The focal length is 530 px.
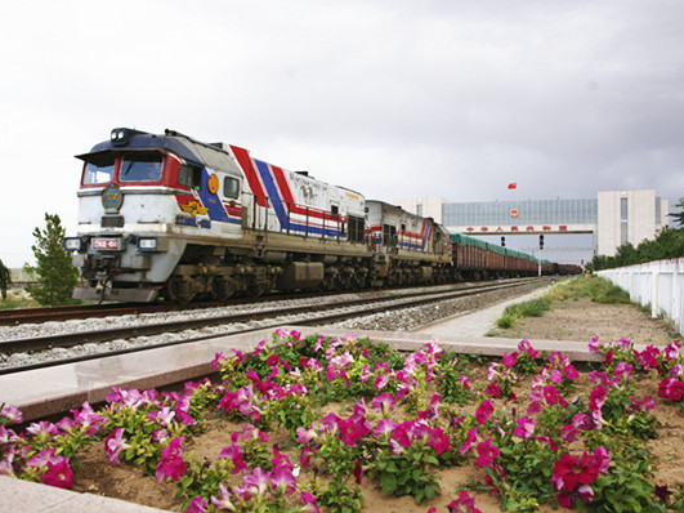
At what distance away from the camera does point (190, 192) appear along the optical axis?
12136 millimetres

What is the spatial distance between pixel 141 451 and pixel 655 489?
2387mm

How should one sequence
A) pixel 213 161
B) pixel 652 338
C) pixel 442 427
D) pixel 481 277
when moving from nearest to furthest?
pixel 442 427 < pixel 652 338 < pixel 213 161 < pixel 481 277

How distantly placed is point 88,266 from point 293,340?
8480mm

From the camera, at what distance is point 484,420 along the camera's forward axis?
2.79m

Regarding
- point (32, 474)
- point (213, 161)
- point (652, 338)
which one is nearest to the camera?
point (32, 474)

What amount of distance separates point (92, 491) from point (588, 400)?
2935 mm

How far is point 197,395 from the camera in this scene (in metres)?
3.57

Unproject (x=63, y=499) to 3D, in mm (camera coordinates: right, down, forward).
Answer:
(-942, 821, 1782)

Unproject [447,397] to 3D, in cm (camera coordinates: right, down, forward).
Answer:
(77, 104, 394)

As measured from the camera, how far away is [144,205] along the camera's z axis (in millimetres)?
11652

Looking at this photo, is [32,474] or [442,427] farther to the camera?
[442,427]

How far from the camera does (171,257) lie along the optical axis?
11.6 m

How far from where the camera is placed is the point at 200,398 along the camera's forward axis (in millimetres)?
3570

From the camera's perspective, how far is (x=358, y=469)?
2416 millimetres

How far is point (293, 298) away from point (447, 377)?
12861 mm

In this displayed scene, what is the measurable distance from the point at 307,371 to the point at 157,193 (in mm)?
8674

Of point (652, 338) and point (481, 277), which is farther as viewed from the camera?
point (481, 277)

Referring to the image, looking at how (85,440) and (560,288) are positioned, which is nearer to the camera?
(85,440)

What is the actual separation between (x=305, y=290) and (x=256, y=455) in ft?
62.2

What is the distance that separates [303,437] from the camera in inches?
106

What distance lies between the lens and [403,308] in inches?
588

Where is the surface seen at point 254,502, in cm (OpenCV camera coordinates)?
(-33, 93, 201)
